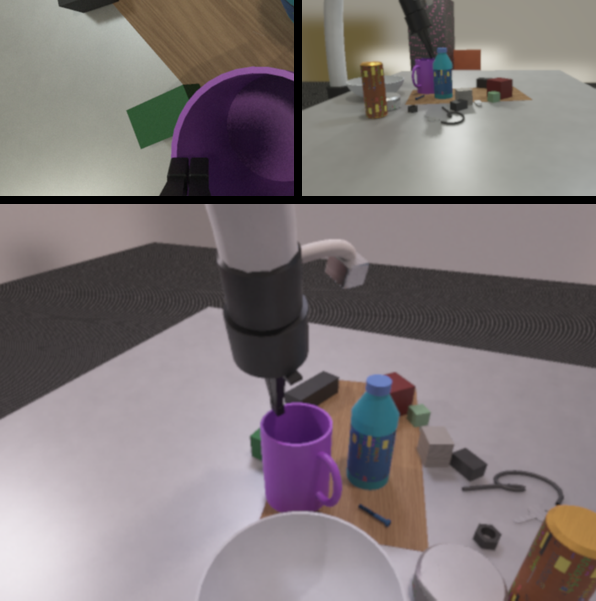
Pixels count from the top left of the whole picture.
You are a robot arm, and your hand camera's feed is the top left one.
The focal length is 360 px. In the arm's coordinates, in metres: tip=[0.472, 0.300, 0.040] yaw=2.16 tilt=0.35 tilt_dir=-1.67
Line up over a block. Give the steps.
Block: pixel (159, 115)
Going straight down, the gripper lands at: (236, 132)
Error right in the image ≈ -0.049 m
Error up in the image ≈ 0.016 m
Image right, in the arm's axes = (cos(yaw), sin(yaw)) = (cos(2.16), sin(2.16)) = (-0.556, 0.831)
Image up, in the arm's axes = (-sin(yaw), cos(yaw)) = (-0.831, -0.556)
Move = error right × image right + error up × image up = -0.049 × (-0.556, 0.831) + 0.016 × (-0.831, -0.556) = (0.014, -0.050) m
Goal = tip + move = (0.472, 0.300) + (0.014, -0.050) = (0.486, 0.250) m
Length of the move = √(0.014² + (-0.050)²) = 0.052 m
Lined up to begin with (within 0.02 m)? 0.052 ≥ 0.02, so no
